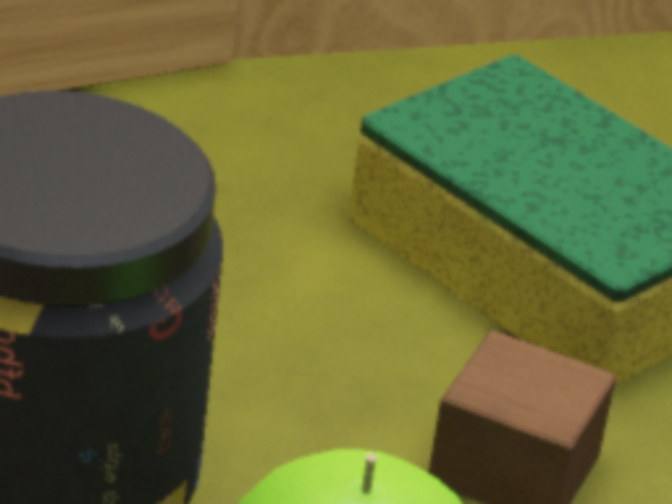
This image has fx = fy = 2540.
- What's the as-the-crow-flies distance from the surface at 17,148 to the surface at 313,460? (in inches) No need to be exact.
= 4
- What's the as-the-crow-flies distance from the surface at 190,313 to the surface at 416,114? (in inches) No need to be exact.
= 7
- What's the as-the-crow-flies distance from the surface at 586,326 to the surface at 447,284? (in inches) No need to be exact.
= 2
- how far away is the surface at 416,114 from the camera in this shot
(in inches) No need to be exact.
= 30
- how far away is the surface at 586,326 from the camera in this shot
(in inches) No need to be exact.
= 28
- How far away from the viewer does the surface at 17,148 sit? (in inches) No need to be exact.
= 24
- From the viewpoint of this shot, is the surface at 536,300 under 10 inches away?
= no
- Distance of the surface at 190,313 from the lens? (in inches) No need to be exact.
= 24
